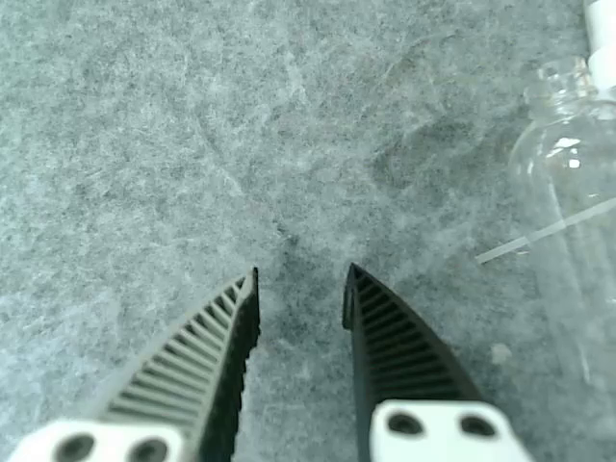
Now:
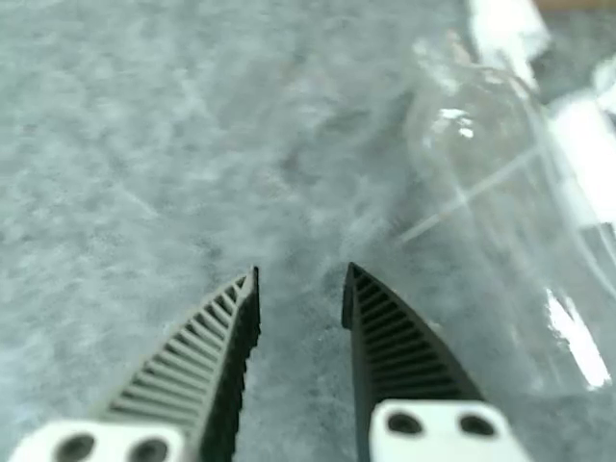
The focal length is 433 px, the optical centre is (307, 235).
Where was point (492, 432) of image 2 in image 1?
on the gripper
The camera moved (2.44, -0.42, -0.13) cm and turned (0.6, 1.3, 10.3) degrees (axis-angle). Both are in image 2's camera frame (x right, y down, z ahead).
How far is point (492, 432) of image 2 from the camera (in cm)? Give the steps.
Match in image 1: it moves with the camera, so can't triangulate
Depth: about 7.5 cm
